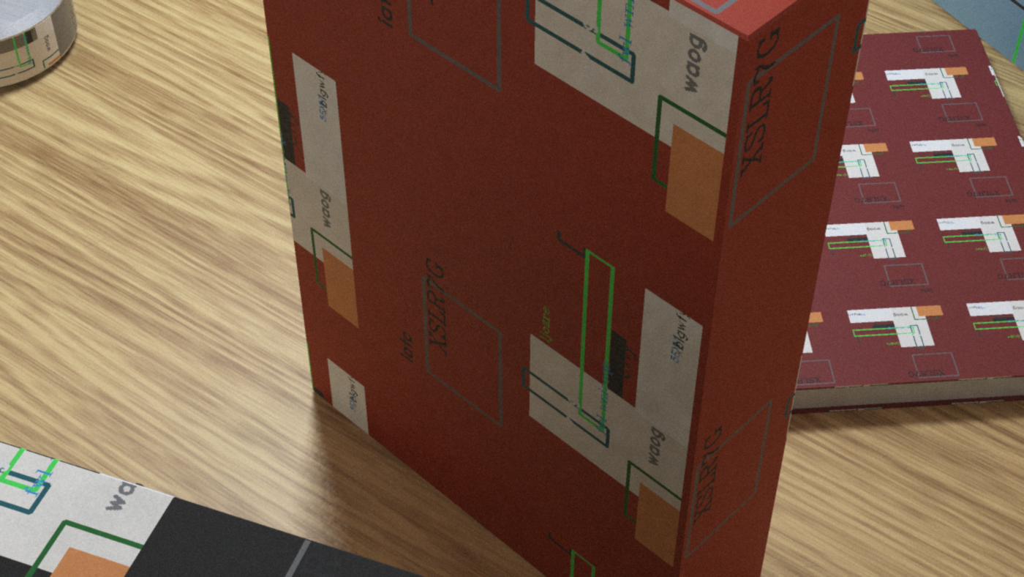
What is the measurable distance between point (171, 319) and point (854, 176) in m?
0.305

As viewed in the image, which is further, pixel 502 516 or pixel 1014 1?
pixel 1014 1

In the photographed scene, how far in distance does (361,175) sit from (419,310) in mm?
54

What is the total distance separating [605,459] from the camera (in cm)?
56.1

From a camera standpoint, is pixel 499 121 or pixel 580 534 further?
pixel 580 534

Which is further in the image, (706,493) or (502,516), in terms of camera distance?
(502,516)

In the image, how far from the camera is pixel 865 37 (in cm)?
83.4

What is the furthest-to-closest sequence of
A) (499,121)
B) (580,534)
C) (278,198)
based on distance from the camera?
(278,198), (580,534), (499,121)

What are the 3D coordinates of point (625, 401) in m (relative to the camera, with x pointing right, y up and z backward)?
(0.035, -0.035, -0.533)

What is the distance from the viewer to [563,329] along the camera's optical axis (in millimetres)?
536

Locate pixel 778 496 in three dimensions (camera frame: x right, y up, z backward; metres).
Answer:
(0.103, -0.080, -0.667)

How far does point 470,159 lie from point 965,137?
34.4 centimetres

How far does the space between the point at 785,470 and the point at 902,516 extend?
0.048m

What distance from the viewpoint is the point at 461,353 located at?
0.593 m

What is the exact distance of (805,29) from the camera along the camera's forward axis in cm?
42.5

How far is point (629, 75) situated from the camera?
44.4cm

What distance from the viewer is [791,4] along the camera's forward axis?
414mm

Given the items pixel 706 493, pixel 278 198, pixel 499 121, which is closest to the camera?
pixel 499 121

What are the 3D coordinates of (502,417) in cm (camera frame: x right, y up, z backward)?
(-0.3, -4.5, -59.7)

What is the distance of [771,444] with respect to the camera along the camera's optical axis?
0.569m

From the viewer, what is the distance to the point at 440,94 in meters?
0.514

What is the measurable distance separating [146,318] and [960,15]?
16.91 inches

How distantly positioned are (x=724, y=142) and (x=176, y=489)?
0.321 meters
